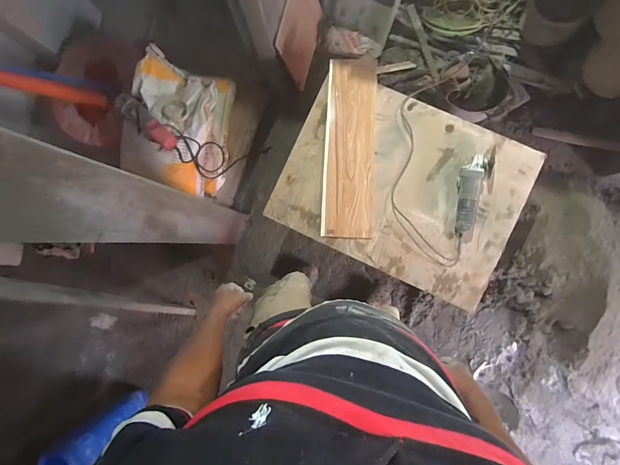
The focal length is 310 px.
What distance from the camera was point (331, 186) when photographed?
1.075 meters

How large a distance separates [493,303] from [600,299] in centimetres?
37.2

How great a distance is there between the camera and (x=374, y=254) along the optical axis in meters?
1.073

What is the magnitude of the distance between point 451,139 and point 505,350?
3.330 feet

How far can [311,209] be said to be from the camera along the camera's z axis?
1098 mm

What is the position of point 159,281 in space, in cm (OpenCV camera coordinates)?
(-80.0, 26.1, 162.6)

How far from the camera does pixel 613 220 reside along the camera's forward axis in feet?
4.376

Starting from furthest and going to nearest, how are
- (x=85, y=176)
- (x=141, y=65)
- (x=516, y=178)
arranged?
(x=141, y=65) → (x=516, y=178) → (x=85, y=176)

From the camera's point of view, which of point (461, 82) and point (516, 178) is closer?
point (516, 178)

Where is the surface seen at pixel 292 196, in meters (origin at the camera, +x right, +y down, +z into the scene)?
(-0.062, -0.129, 1.105)

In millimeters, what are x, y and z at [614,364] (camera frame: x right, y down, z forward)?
(1394, 606, 1404)

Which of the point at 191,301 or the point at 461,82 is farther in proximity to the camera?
the point at 191,301

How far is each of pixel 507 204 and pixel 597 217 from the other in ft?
1.986

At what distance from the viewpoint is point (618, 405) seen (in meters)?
1.411

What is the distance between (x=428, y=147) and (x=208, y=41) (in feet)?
3.336

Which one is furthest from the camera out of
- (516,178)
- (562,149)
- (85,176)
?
(562,149)

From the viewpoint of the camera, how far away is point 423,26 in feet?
4.798

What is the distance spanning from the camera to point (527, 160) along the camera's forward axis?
104.7 centimetres

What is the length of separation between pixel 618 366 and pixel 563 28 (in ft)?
4.948

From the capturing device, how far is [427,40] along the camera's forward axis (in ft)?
4.732

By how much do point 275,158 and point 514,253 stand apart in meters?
1.160

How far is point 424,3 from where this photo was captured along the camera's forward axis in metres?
1.453

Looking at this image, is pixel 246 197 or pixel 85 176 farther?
pixel 246 197
